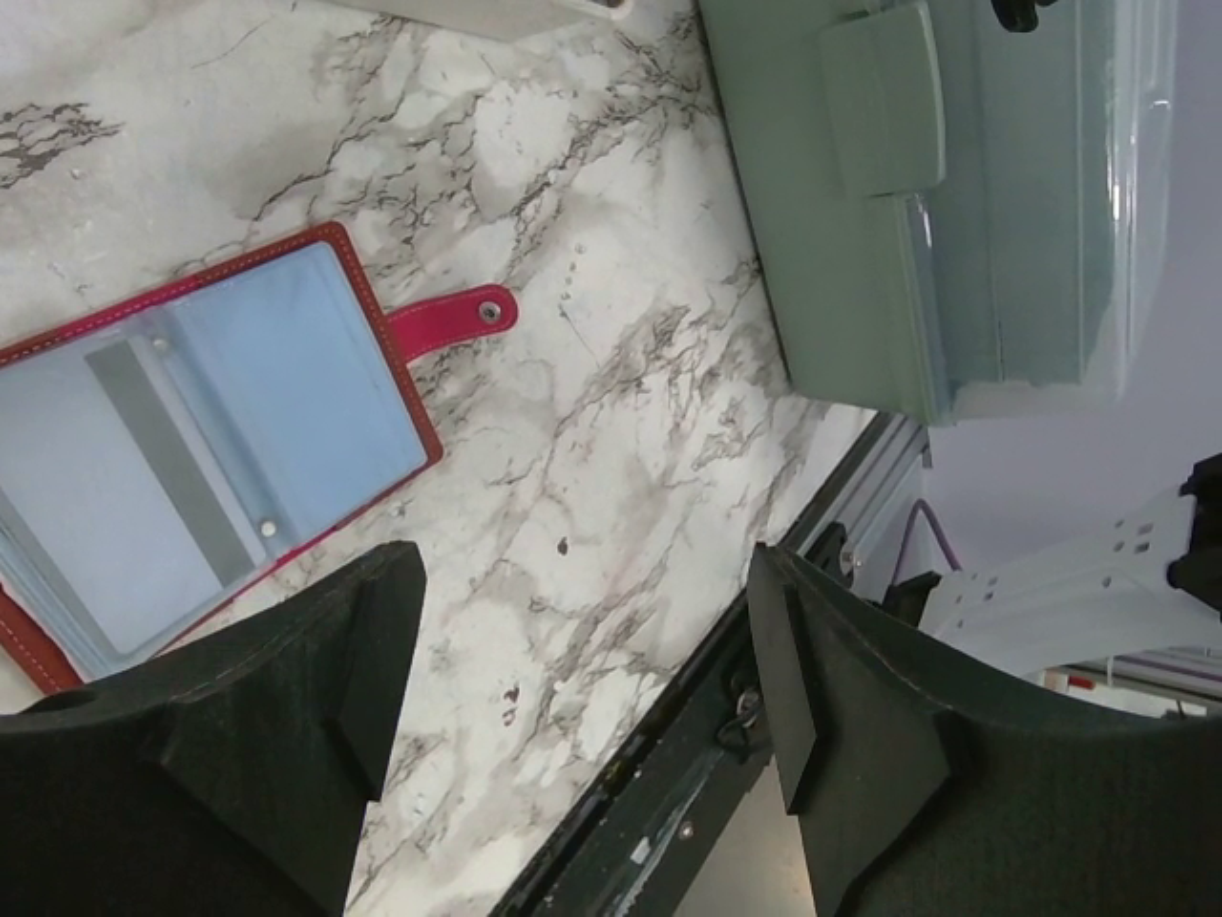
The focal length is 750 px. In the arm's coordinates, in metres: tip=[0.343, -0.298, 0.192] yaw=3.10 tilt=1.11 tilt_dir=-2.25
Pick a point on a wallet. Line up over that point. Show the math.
Wallet: at (205, 425)
Going straight down, the gripper lands at: (233, 502)
Offset right in the picture ≈ -0.008 m
Offset up in the picture ≈ 0.027 m
Picture right, in the arm's axes = (cos(yaw), sin(yaw)) = (cos(3.10), sin(3.10)) = (-0.999, 0.042)
Picture up, in the arm's axes = (-sin(yaw), cos(yaw)) = (-0.042, -0.999)
Move = offset right × picture right + offset up × picture up = -0.008 × (-0.999, 0.042) + 0.027 × (-0.042, -0.999) = (0.007, -0.027) m
New position = tip + move = (0.343, -0.298) + (0.007, -0.027) = (0.350, -0.325) m
Length of the move = √(0.007² + (-0.027)²) = 0.028 m
Already lined up (within 0.02 m)? 0.028 ≥ 0.02, so no
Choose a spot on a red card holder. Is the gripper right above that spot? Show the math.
Red card holder: at (417, 329)
Going straight down, the gripper lands at: (233, 502)
Offset right in the picture ≈ 0.077 m
Offset up in the picture ≈ 0.065 m
Picture right, in the arm's axes = (cos(yaw), sin(yaw)) = (cos(3.10), sin(3.10)) = (-0.999, 0.042)
Picture up, in the arm's axes = (-sin(yaw), cos(yaw)) = (-0.042, -0.999)
Move = offset right × picture right + offset up × picture up = 0.077 × (-0.999, 0.042) + 0.065 × (-0.042, -0.999) = (-0.080, -0.062) m
New position = tip + move = (0.343, -0.298) + (-0.080, -0.062) = (0.263, -0.360) m
Length of the move = √((-0.080)² + (-0.062)²) = 0.101 m
Lined up (within 0.02 m)? 0.101 ≥ 0.02, so no
